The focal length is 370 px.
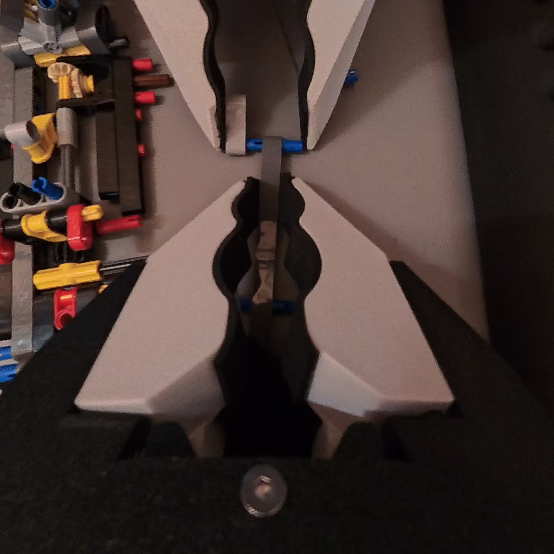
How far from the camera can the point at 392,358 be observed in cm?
7.5

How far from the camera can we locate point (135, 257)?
0.469ft

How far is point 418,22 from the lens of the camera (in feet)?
0.51

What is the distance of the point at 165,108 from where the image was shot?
0.15m

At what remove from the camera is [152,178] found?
0.15m

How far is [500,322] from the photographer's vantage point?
0.14 metres

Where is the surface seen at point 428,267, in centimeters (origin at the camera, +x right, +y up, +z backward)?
(5.8, 0.5, -14.5)

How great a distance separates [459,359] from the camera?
0.247 feet

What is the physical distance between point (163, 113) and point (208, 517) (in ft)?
0.48

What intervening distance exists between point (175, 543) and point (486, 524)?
0.04 meters

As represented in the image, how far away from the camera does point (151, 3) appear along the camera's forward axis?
0.10 m

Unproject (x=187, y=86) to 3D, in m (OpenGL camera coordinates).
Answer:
(-0.032, 0.067, -0.122)

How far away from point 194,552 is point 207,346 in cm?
3.3

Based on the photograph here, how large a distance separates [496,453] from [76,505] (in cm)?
6.0

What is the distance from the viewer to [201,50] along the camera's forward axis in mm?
111

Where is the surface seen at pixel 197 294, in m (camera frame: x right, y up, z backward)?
(-0.019, -0.004, -0.087)
